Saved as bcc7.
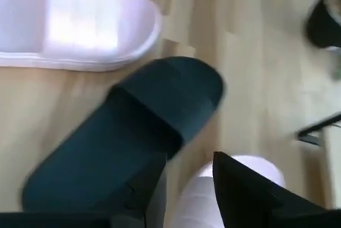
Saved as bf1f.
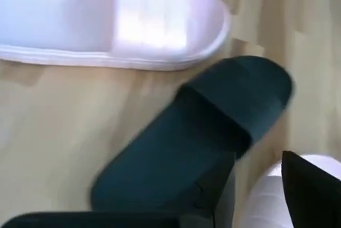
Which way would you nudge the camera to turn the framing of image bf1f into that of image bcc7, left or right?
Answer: Right.
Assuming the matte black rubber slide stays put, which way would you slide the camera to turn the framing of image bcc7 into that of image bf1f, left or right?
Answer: Left.
